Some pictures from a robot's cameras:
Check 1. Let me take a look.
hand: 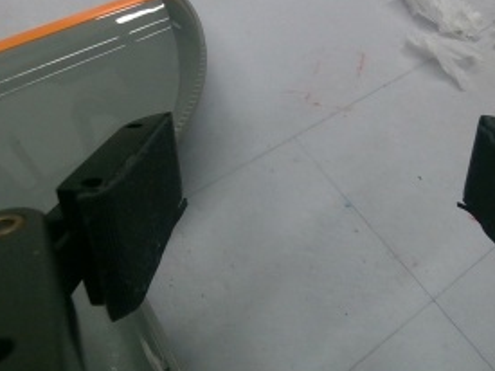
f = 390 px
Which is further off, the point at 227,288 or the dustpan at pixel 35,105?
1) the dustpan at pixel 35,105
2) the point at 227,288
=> 1
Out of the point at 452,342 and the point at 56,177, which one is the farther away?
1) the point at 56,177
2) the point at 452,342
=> 1
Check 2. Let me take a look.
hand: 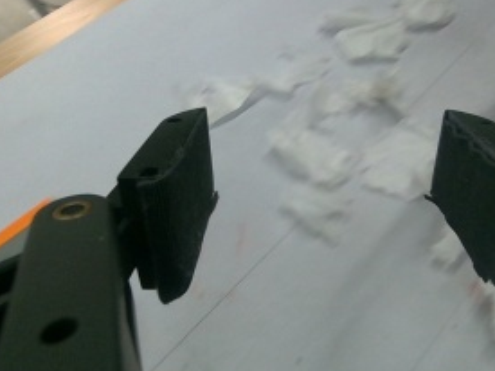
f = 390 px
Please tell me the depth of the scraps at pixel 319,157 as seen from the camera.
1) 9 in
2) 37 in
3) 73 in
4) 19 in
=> 1
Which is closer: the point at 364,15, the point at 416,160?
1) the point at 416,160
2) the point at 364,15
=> 1
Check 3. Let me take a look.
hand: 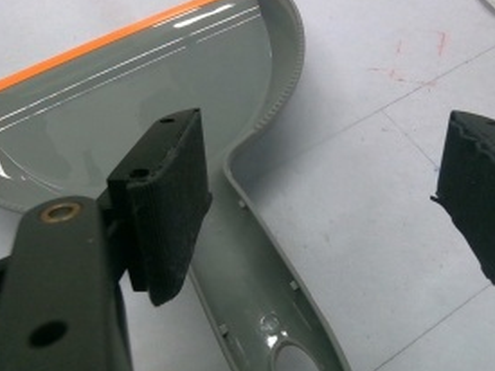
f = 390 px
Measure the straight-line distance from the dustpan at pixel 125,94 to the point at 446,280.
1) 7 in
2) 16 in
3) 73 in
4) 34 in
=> 1
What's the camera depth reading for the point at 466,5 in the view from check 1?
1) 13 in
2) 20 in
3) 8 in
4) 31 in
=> 3
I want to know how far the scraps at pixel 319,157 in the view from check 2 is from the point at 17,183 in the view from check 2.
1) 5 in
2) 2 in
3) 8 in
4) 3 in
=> 3
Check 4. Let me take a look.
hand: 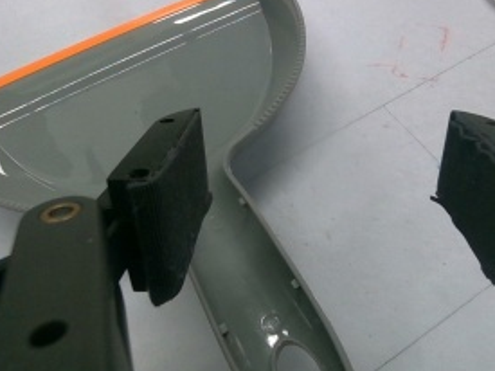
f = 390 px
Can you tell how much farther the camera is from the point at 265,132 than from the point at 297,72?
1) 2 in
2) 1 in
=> 2
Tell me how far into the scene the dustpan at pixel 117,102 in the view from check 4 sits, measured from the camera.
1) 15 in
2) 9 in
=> 2
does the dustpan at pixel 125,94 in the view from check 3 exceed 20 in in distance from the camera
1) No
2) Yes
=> 1
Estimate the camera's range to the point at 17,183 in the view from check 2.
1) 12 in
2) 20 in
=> 1
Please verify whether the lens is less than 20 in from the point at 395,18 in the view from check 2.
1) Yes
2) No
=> 1
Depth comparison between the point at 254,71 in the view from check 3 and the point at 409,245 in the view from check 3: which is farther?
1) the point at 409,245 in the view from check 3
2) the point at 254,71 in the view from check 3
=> 2
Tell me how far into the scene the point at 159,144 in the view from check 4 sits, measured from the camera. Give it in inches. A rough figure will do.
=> 4 in
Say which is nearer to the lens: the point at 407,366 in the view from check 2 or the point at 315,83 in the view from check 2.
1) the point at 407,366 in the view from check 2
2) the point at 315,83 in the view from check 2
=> 1
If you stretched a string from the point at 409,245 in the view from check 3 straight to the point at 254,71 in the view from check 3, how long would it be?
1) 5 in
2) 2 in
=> 1
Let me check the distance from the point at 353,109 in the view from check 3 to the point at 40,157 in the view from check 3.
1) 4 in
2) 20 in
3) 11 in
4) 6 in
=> 4
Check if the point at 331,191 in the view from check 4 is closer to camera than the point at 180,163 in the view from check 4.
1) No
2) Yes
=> 1
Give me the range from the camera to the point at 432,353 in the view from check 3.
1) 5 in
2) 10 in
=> 1
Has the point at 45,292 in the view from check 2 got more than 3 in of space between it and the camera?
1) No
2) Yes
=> 1
